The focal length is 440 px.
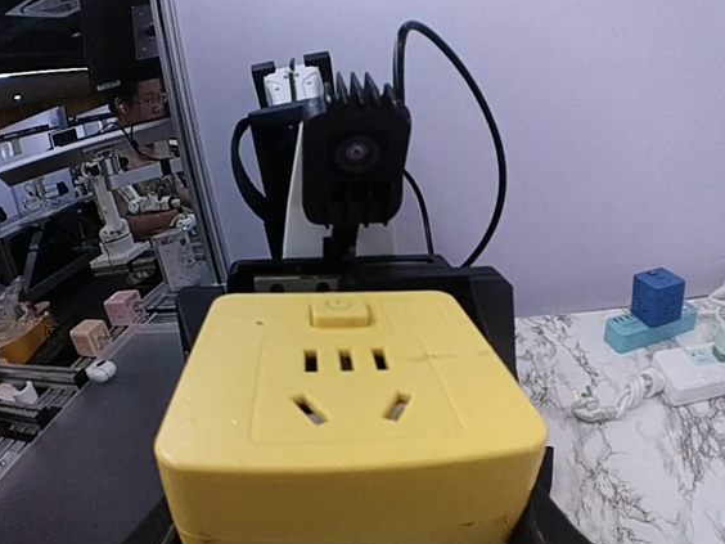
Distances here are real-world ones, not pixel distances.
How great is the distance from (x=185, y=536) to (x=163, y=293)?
1.011 meters

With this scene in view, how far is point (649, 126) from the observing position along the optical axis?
60.4 cm

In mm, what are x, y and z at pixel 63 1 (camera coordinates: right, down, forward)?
(-2661, -2438, 2834)

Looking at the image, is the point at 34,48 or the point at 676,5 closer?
the point at 676,5

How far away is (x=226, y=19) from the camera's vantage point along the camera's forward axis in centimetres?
61.2

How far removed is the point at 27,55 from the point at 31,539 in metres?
5.152

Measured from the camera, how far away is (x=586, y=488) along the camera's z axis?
36.2 centimetres

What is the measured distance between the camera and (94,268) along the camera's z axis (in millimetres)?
1181

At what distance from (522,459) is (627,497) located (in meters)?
0.409

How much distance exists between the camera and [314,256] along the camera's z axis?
20.0 cm

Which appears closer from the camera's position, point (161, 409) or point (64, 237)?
point (161, 409)

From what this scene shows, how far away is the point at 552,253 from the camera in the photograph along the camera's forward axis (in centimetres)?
70.7

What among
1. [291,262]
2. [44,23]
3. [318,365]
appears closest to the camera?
[318,365]

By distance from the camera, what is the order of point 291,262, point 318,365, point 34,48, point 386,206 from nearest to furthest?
point 318,365
point 386,206
point 291,262
point 34,48

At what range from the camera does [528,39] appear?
1.901ft

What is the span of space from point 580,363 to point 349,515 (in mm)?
574

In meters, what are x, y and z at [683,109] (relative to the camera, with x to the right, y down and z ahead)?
(0.548, -0.266, 0.583)

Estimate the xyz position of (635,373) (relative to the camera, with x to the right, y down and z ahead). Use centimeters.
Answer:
(35.7, 13.3, 49.5)

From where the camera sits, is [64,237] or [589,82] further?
[64,237]

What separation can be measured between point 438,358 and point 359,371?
0.015 m

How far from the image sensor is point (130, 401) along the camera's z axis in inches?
23.11

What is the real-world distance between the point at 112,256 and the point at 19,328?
364mm

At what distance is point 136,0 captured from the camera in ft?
2.234
